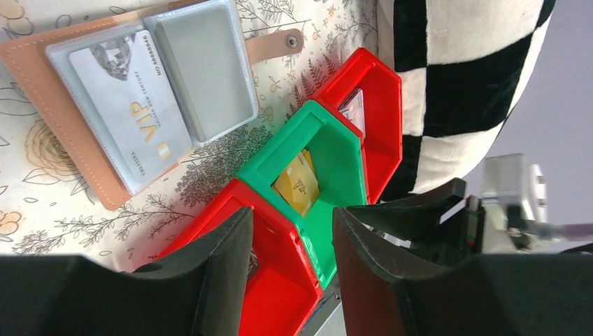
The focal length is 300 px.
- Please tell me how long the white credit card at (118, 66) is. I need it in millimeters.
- about 87 mm
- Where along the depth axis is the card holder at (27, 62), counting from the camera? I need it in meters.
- about 0.144 m
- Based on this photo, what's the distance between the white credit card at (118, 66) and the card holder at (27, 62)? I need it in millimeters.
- about 41 mm
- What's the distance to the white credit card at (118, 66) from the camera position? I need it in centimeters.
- about 17.4 cm
